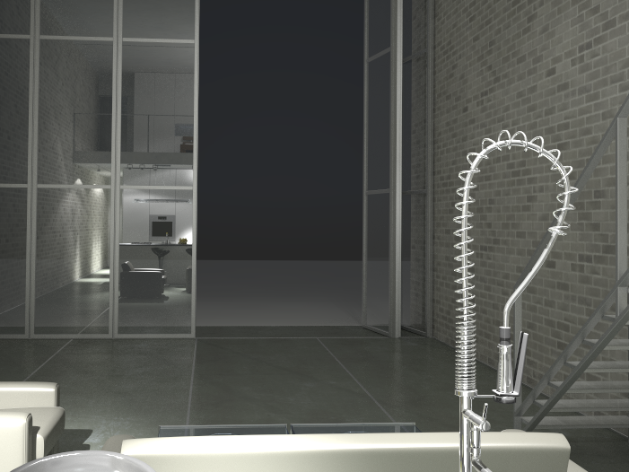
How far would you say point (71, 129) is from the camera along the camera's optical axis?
1038cm

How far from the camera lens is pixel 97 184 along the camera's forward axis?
34.2 ft

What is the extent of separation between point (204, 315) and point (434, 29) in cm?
591

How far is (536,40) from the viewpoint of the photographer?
7621 mm

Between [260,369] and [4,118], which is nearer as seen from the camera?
[260,369]

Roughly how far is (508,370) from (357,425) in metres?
4.01

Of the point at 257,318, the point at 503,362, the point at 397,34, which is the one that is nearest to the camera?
the point at 503,362

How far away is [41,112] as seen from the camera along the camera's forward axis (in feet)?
33.9

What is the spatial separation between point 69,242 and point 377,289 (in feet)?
14.2

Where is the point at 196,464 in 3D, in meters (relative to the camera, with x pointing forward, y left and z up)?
(3.10, 0.46, -0.88)

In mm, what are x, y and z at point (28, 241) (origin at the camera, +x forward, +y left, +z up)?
(10319, 3762, -78)

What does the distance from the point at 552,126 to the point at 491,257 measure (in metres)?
1.99

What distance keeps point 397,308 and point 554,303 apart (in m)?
3.90

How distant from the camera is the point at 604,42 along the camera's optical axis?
6.32 metres

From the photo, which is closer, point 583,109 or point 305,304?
point 583,109

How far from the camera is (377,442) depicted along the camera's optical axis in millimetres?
3200

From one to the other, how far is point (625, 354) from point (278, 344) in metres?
5.08

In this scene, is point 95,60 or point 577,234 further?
point 95,60

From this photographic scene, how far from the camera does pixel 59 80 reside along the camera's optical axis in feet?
33.9

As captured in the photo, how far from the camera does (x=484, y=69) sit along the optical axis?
9020mm

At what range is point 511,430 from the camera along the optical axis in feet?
13.3

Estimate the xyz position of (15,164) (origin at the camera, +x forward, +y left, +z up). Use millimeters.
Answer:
(10295, 3936, 938)

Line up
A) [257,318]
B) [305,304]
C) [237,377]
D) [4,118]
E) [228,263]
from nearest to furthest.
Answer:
1. [237,377]
2. [4,118]
3. [257,318]
4. [305,304]
5. [228,263]
